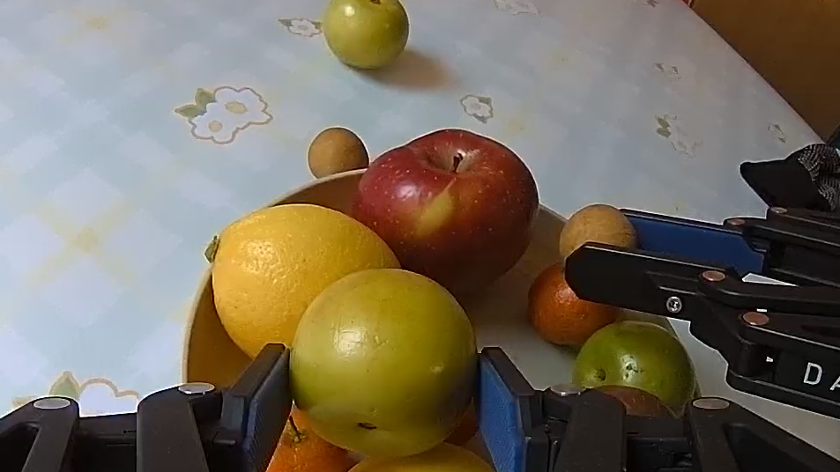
1. Considering only width, is the green apple @ x=384, y=345 too wide to pass between fingers opened to 2 cm?
yes
2. To place the small tan fruit @ x=336, y=151 at the fruit bowl @ x=497, y=313, which direction across the image would it travel, left or right?
right
3. Which way, closer to the camera or farther from it, must the small tan fruit @ x=336, y=151 be carried to arrive at the green apple @ x=384, y=345?
closer
4. Using the wrist camera's axes, express the position of the red apple @ x=453, y=202 relative to the fruit bowl @ x=497, y=313 as left/right, up/down and forward/back distances.
2 cm to the left / 5 cm up / 4 cm back
